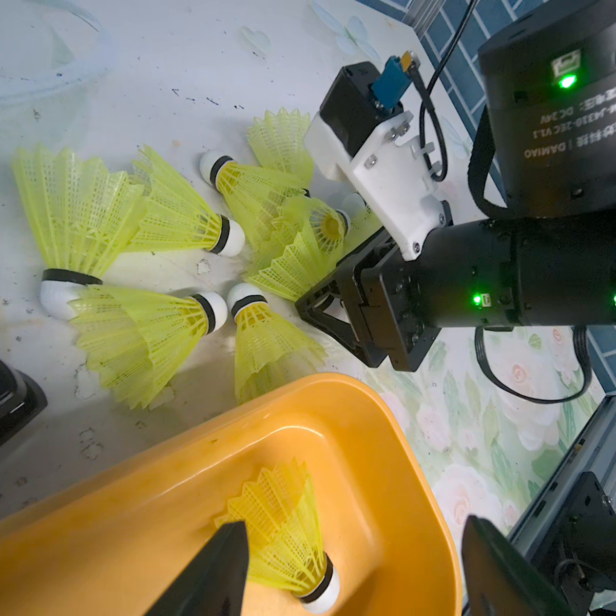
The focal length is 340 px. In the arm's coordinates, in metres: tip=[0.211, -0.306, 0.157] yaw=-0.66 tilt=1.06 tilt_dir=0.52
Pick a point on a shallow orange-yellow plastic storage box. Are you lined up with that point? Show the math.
Shallow orange-yellow plastic storage box: pixel (93, 550)
Going straight down, the gripper lands at: (216, 521)
Error right in the picture: about -0.058 m
Error up in the picture: about -0.012 m
Picture right, in the arm's axes = (cos(yaw), sin(yaw)) = (cos(-0.66), sin(-0.66)) = (0.790, -0.613)
Picture up, in the arm's axes = (-sin(yaw), cos(yaw)) = (0.613, 0.790)
Move = error right * picture right + error up * picture up = -0.058 * (0.790, -0.613) + (-0.012) * (0.613, 0.790) = (-0.053, 0.026) m
New position = tip + move = (0.211, -0.306) + (-0.053, 0.026) = (0.158, -0.280) m
Length of the move = sqrt((-0.053)^2 + 0.026^2) = 0.059 m
Lined up (within 0.02 m)? 0.059 >= 0.02, so no
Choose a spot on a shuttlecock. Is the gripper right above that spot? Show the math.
Shuttlecock: pixel (83, 204)
Going straight down, the gripper lands at: (216, 521)
Error right in the picture: about -0.103 m
Error up in the picture: about 0.139 m
Picture right, in the arm's axes = (cos(yaw), sin(yaw)) = (cos(-0.66), sin(-0.66)) = (0.790, -0.613)
Picture up, in the arm's axes = (-sin(yaw), cos(yaw)) = (0.613, 0.790)
Move = error right * picture right + error up * picture up = -0.103 * (0.790, -0.613) + 0.139 * (0.613, 0.790) = (0.004, 0.173) m
New position = tip + move = (0.211, -0.306) + (0.004, 0.173) = (0.215, -0.133) m
Length of the move = sqrt(0.004^2 + 0.173^2) = 0.173 m
Lined up (within 0.02 m)? 0.173 >= 0.02, so no
